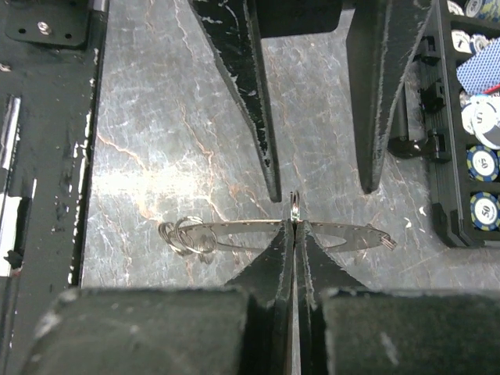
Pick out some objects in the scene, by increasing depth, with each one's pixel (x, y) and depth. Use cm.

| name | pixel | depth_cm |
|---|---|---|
| poker chip | [482, 162] | 35.6 |
| poker chip | [467, 112] | 37.0 |
| poker chip | [461, 40] | 40.7 |
| poker chip | [478, 42] | 41.1 |

